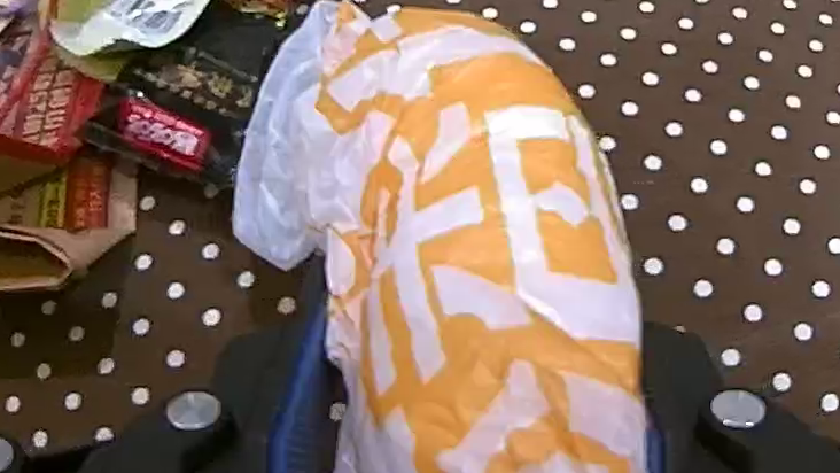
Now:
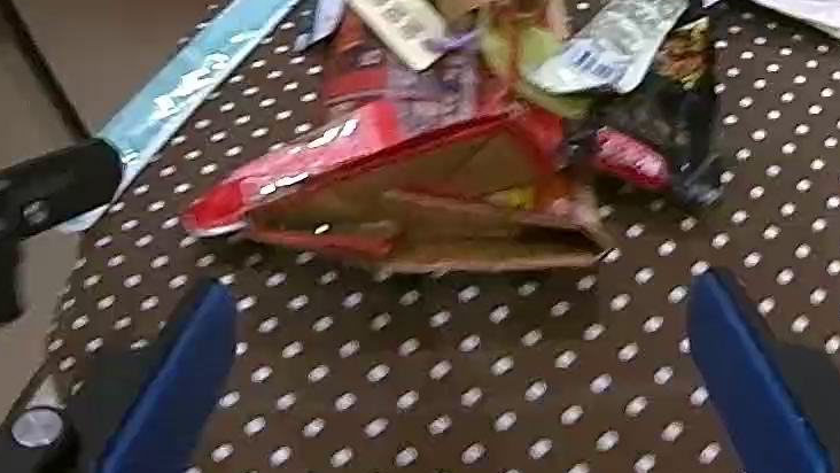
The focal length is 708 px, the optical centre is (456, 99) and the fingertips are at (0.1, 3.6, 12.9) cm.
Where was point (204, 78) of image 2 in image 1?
out of view
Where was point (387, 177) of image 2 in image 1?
out of view
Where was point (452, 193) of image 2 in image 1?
out of view
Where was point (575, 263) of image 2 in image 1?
[39, 284]
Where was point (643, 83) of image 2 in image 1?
[196, 30]
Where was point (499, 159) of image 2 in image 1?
out of view
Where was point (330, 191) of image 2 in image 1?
out of view
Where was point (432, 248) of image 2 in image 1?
out of view
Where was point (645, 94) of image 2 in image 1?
[206, 44]
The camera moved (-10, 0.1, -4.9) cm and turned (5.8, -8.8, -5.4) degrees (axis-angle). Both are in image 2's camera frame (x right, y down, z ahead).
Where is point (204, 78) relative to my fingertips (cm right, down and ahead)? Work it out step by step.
Same point in image 1: out of view, so can't triangulate
Depth: about 28.5 cm
Right of the camera: about -10.6 cm
Down from the camera: about -0.9 cm
From the fingertips = (right, down, depth) - fingertips = (-10.6, -0.9, 28.5) - (0.1, 3.6, 12.9) = (-10.7, -4.5, 15.6) cm
Between the fingers? no
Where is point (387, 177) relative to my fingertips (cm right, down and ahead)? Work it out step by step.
Same point in image 1: out of view, so can't triangulate
Depth: about 18.0 cm
Right of the camera = (x - centre x) * depth / focal length = (387 - 456) * 18.0 / 708 = -1.8 cm
Down from the camera = (y - centre y) * depth / focal length = (177 - 99) * 18.0 / 708 = 2.0 cm
From the fingertips = (right, down, depth) - fingertips = (-1.8, 2.0, 18.0) - (0.1, 3.6, 12.9) = (-1.9, -1.6, 5.1) cm
Between the fingers? no
